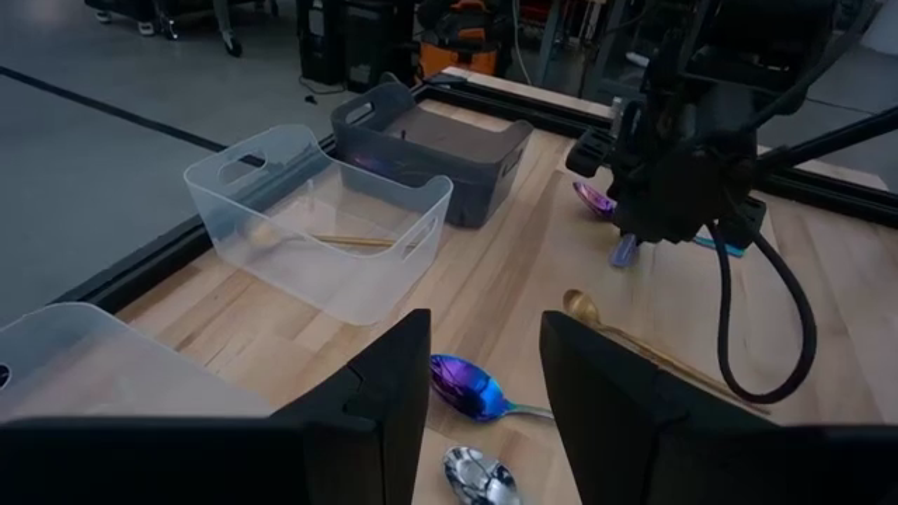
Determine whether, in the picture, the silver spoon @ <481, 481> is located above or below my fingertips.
The silver spoon @ <481, 481> appears below the fingertips in the picture.
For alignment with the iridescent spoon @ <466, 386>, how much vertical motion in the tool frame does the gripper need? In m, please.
0.131 metres down in the tool frame.
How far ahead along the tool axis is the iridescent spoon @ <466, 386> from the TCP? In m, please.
0.161 metres from the fingertips.
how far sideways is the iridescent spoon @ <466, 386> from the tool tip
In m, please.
For the iridescent spoon @ <466, 386>: 0.001 metres to the left.
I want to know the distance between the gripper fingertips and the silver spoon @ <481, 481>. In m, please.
About 0.193 metres.
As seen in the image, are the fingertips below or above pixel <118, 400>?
In the image, the fingertips are above pixel <118, 400>.
